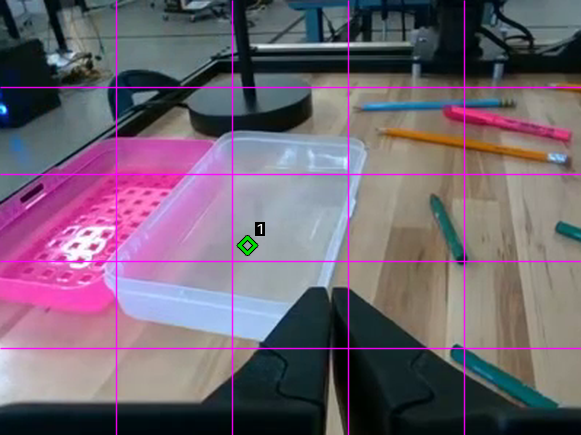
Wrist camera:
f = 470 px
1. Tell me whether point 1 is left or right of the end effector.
left
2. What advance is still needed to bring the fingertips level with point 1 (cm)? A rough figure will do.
23
